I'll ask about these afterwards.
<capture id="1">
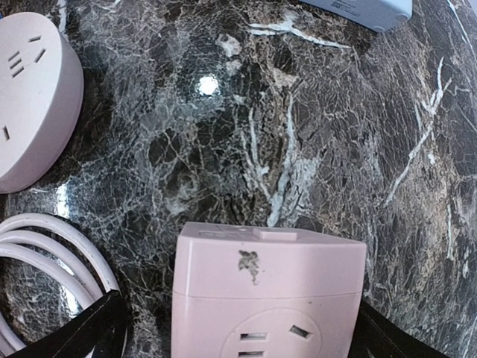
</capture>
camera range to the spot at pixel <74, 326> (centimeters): 6.2
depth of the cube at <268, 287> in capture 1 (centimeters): 6.4
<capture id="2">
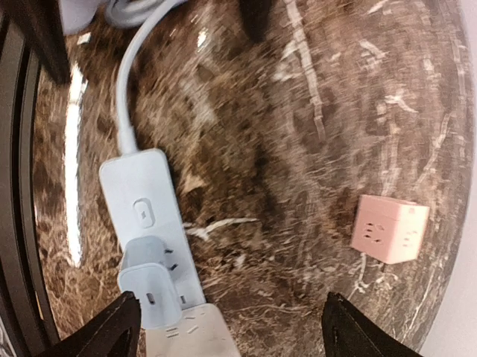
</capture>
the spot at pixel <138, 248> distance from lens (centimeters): 13.9
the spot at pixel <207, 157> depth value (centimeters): 19.2
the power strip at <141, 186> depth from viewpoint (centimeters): 15.2
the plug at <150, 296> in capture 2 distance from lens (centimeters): 12.1
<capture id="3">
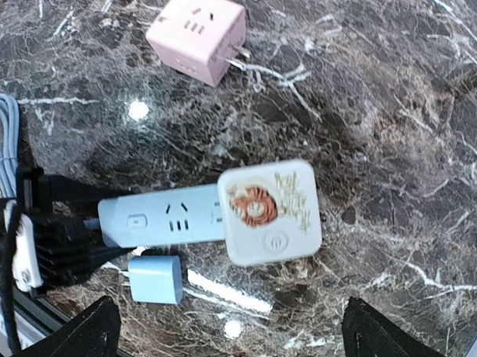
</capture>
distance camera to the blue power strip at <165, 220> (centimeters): 20.7
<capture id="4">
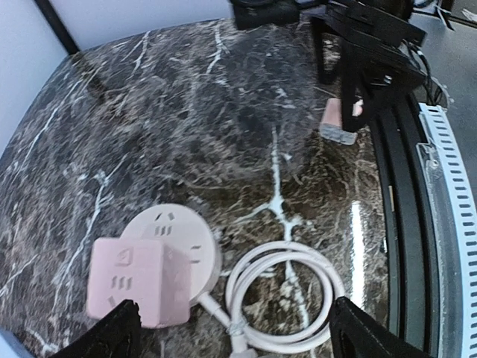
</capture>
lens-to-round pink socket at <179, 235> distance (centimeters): 22.4
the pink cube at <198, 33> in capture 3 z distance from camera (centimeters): 17.8
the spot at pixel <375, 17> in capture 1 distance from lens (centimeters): 13.2
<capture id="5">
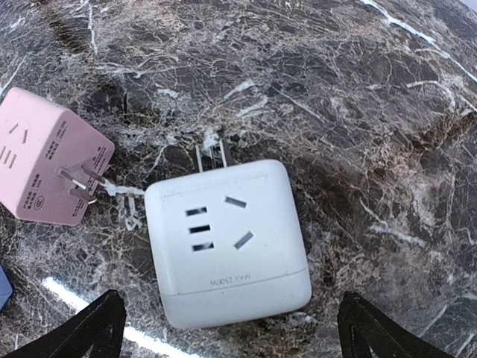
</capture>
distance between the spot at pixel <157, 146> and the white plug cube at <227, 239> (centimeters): 9.3
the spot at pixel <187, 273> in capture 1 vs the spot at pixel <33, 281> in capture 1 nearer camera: spot at pixel <187, 273> in capture 1
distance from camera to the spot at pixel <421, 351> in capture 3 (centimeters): 5.2
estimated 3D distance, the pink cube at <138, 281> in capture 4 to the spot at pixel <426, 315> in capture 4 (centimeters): 25.1
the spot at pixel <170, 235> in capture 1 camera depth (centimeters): 11.9
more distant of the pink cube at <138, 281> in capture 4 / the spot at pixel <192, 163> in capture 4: spot at pixel <192, 163> in capture 4
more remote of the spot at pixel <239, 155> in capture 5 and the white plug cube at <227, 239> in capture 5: spot at pixel <239, 155> in capture 5
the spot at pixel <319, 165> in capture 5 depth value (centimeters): 14.9
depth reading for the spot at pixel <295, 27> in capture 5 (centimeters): 17.4
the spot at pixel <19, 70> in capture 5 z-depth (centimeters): 18.3
